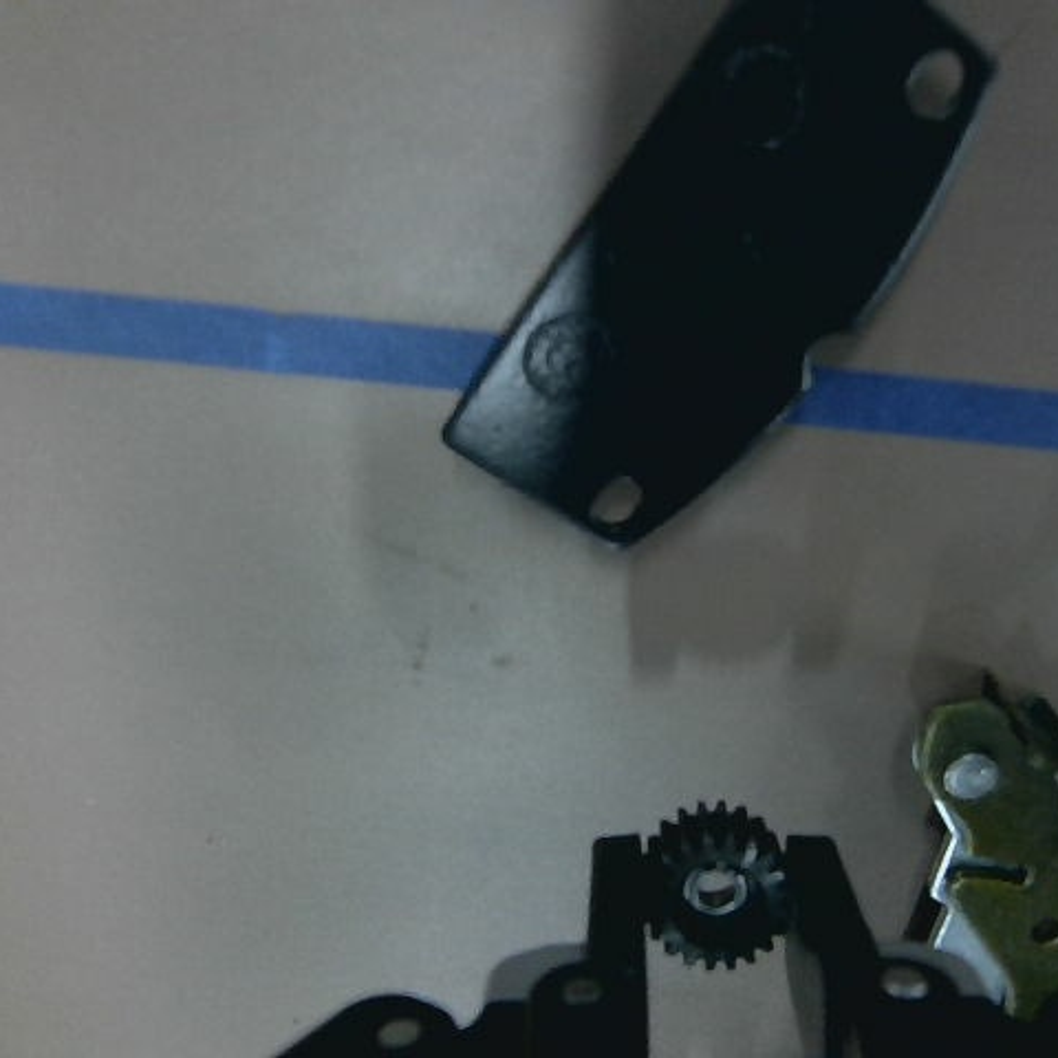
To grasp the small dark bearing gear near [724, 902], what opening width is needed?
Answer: 1.7 cm.
